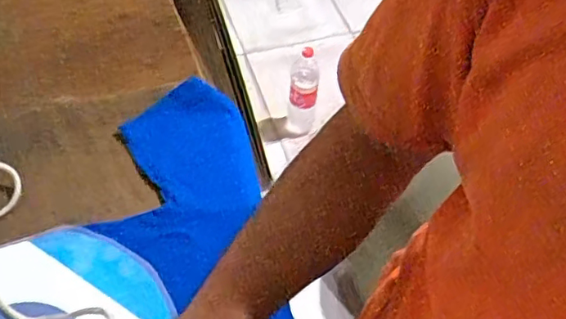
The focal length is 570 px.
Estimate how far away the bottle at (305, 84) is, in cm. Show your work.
Opposite edges: (307, 46), (301, 134)
Physical size: about 25.8 cm
Apparent size = sqrt((307 - 301)^2 + (134 - 46)^2) = 88 px
Distance = focal length * physical size / apparent size = 570 * 25.8 / 88 = 167.1 cm
